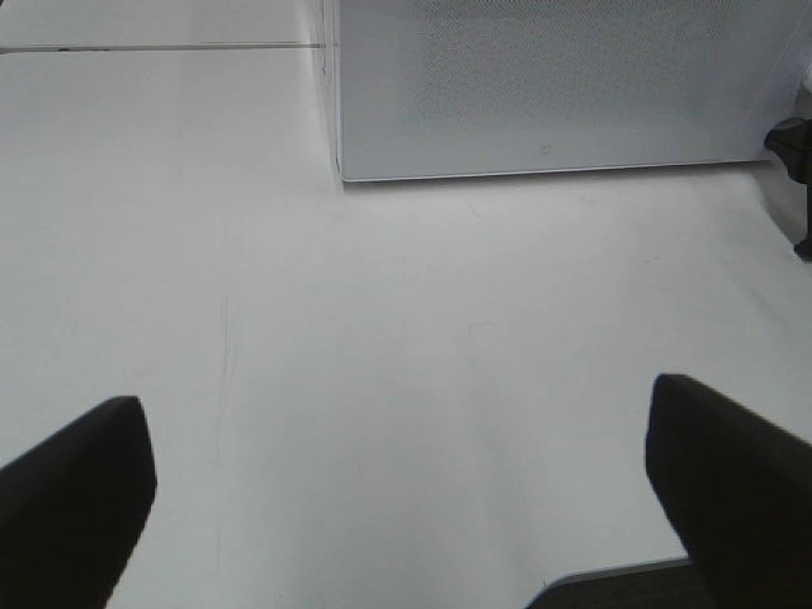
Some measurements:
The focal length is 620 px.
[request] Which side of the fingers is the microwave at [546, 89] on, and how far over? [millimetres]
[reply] My estimate is 117 mm to the right.
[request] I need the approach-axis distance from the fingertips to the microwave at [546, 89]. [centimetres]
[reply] I'd say 40.7 cm.
